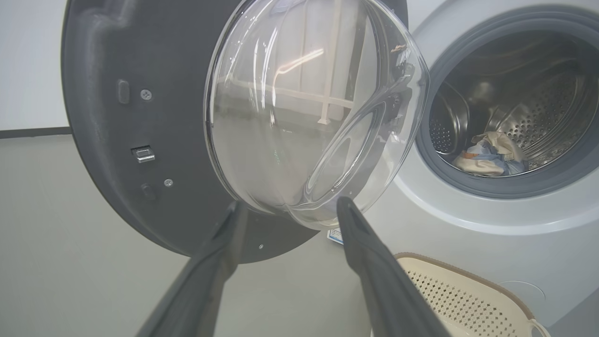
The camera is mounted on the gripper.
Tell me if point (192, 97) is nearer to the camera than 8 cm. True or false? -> False.
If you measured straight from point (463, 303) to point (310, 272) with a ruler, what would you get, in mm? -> The segment joining point (463, 303) and point (310, 272) has a length of 344 mm.
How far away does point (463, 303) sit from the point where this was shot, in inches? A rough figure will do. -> The estimated depth of point (463, 303) from the camera is 19 in.
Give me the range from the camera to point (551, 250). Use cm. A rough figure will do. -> Looking through the camera, point (551, 250) is about 41 cm away.
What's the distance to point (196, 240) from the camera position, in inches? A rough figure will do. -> The camera is separated from point (196, 240) by 9 in.
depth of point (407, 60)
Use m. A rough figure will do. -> Relative to the camera, point (407, 60) sits at a depth of 0.23 m.
